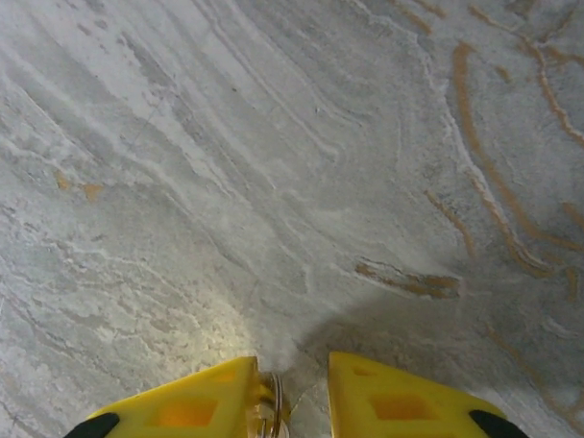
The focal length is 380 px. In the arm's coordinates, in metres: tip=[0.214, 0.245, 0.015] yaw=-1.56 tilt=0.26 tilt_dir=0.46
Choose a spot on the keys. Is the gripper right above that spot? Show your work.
Keys: at (268, 429)
Spot straight below the gripper: (295, 369)
Gap right in the image ~ -0.007 m
Gap up in the image ~ -0.018 m
Image right, in the arm's axes = (cos(yaw), sin(yaw)) = (cos(-1.56), sin(-1.56)) = (0.011, -1.000)
Image up, in the arm's axes = (-sin(yaw), cos(yaw)) = (1.000, 0.011)
Move = gap right * image right + gap up * image up = -0.007 * (0.011, -1.000) + (-0.018) * (1.000, 0.011) = (-0.018, 0.007) m
New position = tip + move = (0.214, 0.245) + (-0.018, 0.007) = (0.196, 0.252) m
Length of the move = sqrt((-0.018)**2 + 0.007**2) = 0.019 m
Lined up (within 0.02 m)? 0.019 < 0.02, so yes
